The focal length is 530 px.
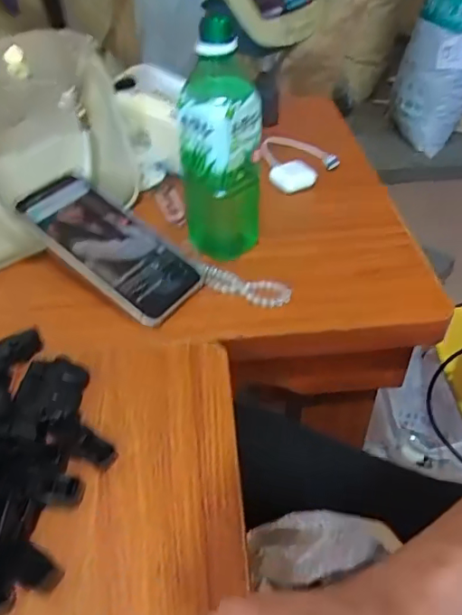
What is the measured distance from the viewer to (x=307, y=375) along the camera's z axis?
49.6 centimetres

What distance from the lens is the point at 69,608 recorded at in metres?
0.288

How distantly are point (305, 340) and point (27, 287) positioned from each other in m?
0.250

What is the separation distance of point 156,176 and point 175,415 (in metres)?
0.338

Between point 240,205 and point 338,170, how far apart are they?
0.184m

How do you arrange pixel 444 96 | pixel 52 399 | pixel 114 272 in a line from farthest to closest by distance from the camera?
pixel 444 96 → pixel 114 272 → pixel 52 399

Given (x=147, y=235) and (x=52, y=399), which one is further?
(x=147, y=235)

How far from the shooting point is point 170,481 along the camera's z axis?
34.4 cm

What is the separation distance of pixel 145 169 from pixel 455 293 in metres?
1.184

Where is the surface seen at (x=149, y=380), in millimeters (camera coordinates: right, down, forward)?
(-62, 56, 402)

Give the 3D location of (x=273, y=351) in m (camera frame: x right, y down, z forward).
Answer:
(0.036, 0.038, 0.451)

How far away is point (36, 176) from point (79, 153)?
45 millimetres

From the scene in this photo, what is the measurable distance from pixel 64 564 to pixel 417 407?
2.629ft

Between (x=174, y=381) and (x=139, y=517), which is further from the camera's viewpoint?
(x=174, y=381)

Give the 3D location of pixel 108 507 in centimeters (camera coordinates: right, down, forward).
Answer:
(-7.8, 12.7, 33.3)

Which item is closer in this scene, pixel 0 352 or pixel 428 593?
pixel 428 593

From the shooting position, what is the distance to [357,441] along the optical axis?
0.572 meters

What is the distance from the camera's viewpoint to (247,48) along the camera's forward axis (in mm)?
1090

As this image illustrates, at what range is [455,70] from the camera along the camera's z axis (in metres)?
1.676

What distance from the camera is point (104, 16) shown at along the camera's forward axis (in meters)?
1.279

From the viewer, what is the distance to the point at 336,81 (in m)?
1.729

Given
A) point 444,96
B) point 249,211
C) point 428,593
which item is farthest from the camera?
point 444,96

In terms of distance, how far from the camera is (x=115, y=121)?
1.774 feet
